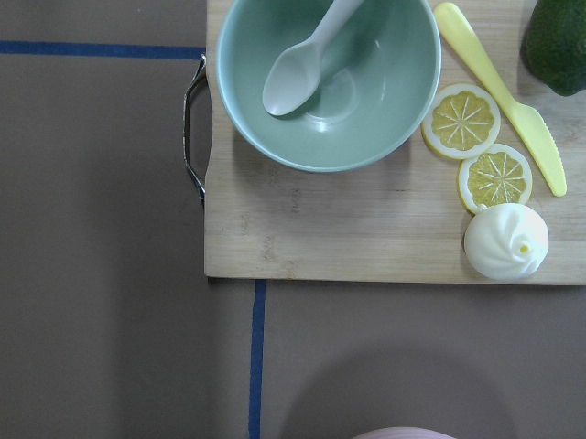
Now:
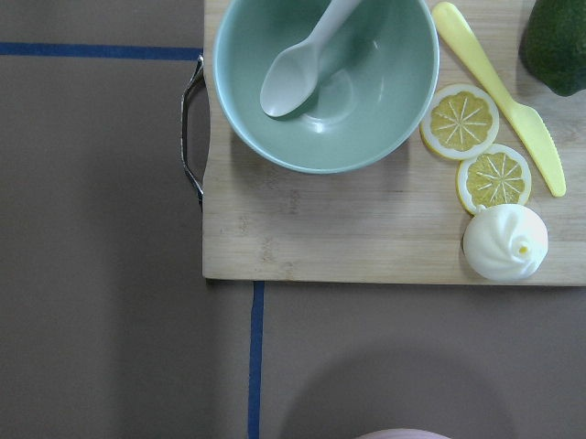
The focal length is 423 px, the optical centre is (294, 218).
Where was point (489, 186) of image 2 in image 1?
[490, 185]
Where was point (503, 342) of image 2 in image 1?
[503, 341]
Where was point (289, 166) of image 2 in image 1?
[292, 165]
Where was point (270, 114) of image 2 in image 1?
[272, 113]
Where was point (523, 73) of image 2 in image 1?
[524, 73]
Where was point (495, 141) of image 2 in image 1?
[496, 140]
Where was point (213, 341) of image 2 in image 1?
[215, 339]
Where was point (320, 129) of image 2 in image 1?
[321, 128]
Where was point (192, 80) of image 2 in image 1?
[195, 79]
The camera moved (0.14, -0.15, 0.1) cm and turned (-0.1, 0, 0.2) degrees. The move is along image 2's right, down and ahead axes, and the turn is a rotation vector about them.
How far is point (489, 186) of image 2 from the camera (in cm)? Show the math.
Match in image 1: (490, 185)
Lens distortion: small
Without the rotation = (490, 185) rotated by (0.1, 0, -0.2) degrees = (490, 184)
Disparity in y = 184 - 186 = -2 px, too small to triangulate
Depth ≈ 33.0 cm
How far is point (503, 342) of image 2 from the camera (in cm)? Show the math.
Match in image 1: (503, 341)
Lens distortion: small
Without the rotation = (503, 341) rotated by (0.1, 0, -0.2) degrees = (503, 339)
Disparity in y = 339 - 342 = -3 px, too small to triangulate
Depth ≈ 34.6 cm
